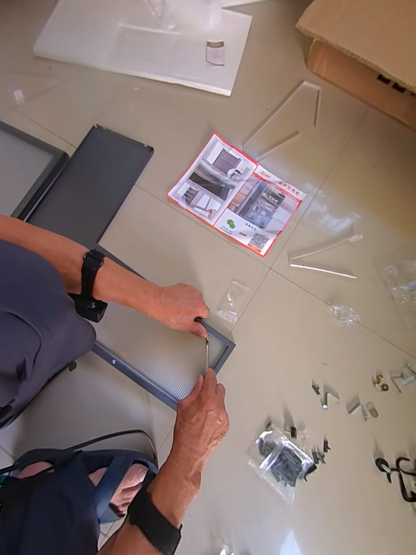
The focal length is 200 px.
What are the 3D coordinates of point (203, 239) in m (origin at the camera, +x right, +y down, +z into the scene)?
(-0.012, -0.089, 0.486)

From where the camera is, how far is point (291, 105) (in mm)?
547

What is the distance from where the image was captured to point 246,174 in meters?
0.518

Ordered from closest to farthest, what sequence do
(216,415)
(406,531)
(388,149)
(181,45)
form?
(216,415) < (406,531) < (388,149) < (181,45)

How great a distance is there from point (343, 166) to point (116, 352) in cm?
70.2

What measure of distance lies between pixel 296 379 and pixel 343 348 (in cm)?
12.3

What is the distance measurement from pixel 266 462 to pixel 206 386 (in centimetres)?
20.1

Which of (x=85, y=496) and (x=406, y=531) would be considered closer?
(x=85, y=496)

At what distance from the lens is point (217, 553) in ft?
1.188

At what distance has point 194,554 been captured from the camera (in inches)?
14.42

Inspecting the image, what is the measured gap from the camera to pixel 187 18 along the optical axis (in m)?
0.593

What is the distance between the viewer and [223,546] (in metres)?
0.368

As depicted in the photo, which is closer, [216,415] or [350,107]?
[216,415]

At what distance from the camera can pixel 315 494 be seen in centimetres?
38.0

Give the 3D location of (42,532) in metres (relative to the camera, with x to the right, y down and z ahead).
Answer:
(-0.229, 0.352, 0.282)

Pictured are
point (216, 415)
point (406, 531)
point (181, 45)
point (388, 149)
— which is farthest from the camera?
point (181, 45)

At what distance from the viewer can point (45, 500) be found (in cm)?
31.0

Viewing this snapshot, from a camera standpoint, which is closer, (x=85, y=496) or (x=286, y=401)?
(x=85, y=496)

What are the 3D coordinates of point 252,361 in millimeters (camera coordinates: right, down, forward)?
(96, 179, 435)

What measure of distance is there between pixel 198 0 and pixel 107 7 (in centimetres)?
28.5

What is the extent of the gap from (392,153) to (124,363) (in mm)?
822

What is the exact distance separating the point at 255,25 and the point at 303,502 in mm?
1191

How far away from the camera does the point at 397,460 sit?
1.307ft
